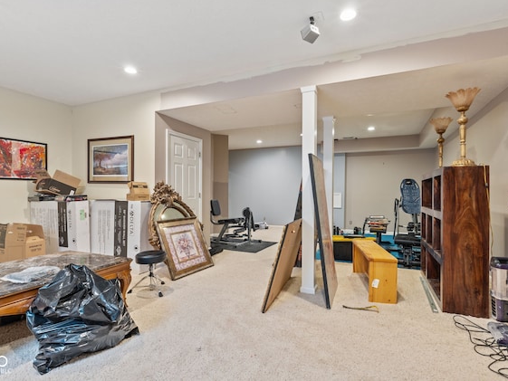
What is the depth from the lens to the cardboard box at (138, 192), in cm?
402.0
